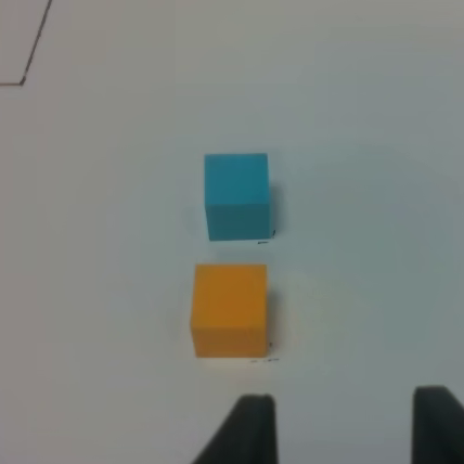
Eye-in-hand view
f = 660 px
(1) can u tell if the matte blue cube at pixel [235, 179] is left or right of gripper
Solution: My answer: left.
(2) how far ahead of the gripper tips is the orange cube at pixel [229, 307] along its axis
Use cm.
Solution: Approx. 22.5 centimeters.
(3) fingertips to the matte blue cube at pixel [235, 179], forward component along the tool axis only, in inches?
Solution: 11.9 inches more.
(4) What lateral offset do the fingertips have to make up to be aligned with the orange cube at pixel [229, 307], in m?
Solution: Roughly 0.044 meters left for the orange cube at pixel [229, 307].
